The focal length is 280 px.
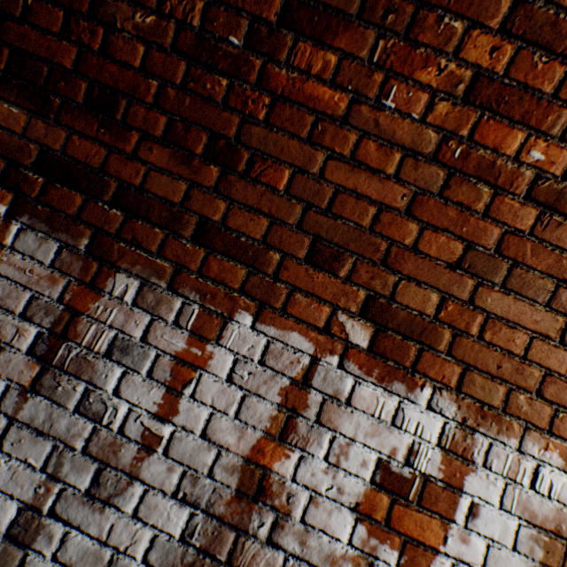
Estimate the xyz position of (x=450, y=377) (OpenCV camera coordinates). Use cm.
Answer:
(55, 31, 93)

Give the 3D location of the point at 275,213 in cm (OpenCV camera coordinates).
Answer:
(-3, -24, 97)

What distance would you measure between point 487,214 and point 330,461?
0.94 metres

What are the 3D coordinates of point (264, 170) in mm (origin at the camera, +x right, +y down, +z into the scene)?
(-65, -387, 971)

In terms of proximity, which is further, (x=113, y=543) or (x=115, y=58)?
(x=115, y=58)

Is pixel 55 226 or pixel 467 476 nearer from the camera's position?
pixel 467 476

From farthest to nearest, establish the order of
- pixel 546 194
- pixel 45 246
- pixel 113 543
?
pixel 45 246 → pixel 546 194 → pixel 113 543

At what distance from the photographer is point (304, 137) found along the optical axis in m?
0.95

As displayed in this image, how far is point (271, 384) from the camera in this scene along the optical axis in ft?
3.03

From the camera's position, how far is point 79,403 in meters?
0.90

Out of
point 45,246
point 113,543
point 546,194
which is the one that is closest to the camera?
point 113,543

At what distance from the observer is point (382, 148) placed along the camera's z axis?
0.93m

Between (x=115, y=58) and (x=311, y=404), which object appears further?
(x=115, y=58)

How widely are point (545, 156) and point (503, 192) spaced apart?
15 centimetres

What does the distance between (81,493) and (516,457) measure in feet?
4.44

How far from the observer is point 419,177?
930 millimetres

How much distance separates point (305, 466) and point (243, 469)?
0.19 m

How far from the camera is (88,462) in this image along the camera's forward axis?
87 cm

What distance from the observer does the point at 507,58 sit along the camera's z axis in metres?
0.83

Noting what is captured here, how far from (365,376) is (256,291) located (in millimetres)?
456

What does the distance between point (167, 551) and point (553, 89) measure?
69.7 inches

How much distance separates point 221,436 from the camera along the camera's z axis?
0.90 m

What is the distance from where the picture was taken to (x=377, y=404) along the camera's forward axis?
92 centimetres
